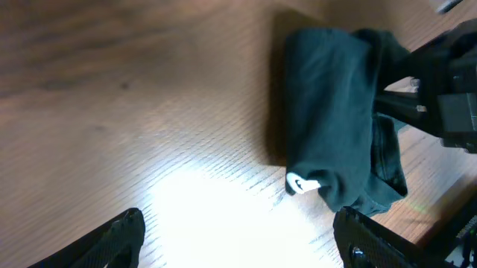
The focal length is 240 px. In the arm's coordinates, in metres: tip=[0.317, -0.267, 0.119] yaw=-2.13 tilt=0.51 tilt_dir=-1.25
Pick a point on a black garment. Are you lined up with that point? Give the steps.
Black garment: at (341, 138)
Spot straight below the gripper: (190, 163)
Offset right in the image ~ 0.111 m
Offset up in the image ~ 0.025 m
Image right, in the arm's axes = (cos(yaw), sin(yaw)) = (cos(-2.13), sin(-2.13)) = (-0.531, -0.848)
Image up, in the arm's axes = (-sin(yaw), cos(yaw)) = (0.848, -0.531)
Move = offset right * image right + offset up * image up = 0.111 * (-0.531, -0.848) + 0.025 * (0.848, -0.531) = (-0.038, -0.107) m
Goal = tip + move = (0.317, -0.267) + (-0.038, -0.107) = (0.279, -0.374) m
Length of the move = sqrt((-0.038)**2 + (-0.107)**2) = 0.114 m
Lined up (within 0.02 m)? 0.114 >= 0.02, so no
